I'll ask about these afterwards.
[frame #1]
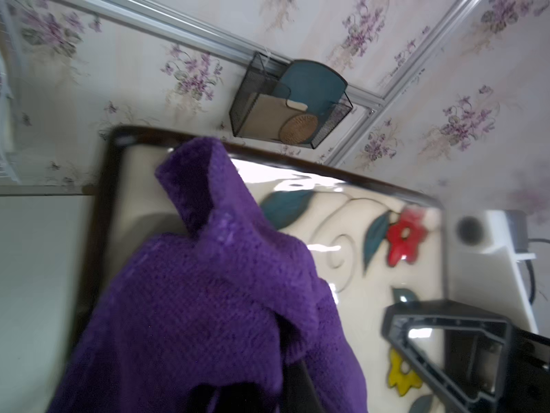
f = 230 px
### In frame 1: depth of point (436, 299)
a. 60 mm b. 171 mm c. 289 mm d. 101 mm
b

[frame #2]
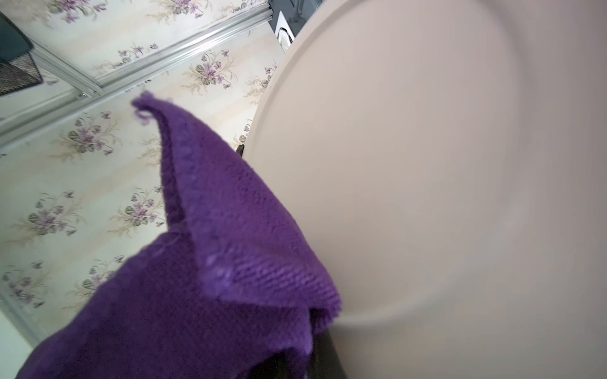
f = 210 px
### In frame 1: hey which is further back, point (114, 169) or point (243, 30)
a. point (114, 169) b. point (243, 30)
b

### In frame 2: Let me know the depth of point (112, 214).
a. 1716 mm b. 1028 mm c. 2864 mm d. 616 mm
d

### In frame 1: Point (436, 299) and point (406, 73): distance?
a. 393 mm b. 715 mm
b

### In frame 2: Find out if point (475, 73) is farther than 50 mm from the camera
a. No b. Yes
b

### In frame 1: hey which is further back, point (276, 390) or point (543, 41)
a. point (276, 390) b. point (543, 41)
b

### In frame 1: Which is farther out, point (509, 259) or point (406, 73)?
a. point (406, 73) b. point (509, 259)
a

